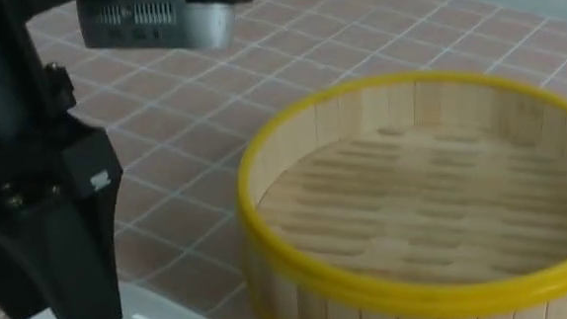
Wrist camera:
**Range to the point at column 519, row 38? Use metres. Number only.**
0.776

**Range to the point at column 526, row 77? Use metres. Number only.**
0.712

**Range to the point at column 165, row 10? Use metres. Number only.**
0.390

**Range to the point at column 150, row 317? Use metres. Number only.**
0.488

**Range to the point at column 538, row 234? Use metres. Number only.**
0.491

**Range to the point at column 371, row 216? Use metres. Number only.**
0.526

